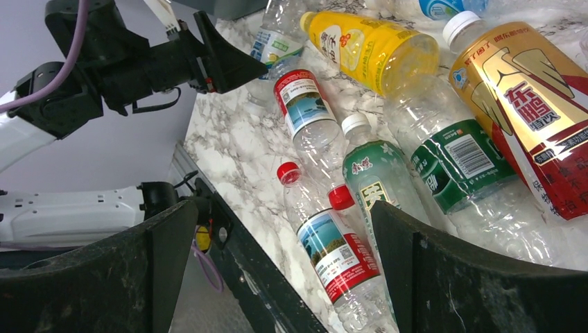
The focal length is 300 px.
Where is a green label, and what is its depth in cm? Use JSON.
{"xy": [460, 164], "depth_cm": 22.8}
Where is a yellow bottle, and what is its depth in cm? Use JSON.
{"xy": [381, 52], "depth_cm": 28.0}
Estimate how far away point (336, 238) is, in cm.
32.8
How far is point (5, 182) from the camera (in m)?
0.666
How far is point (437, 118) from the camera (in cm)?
25.2
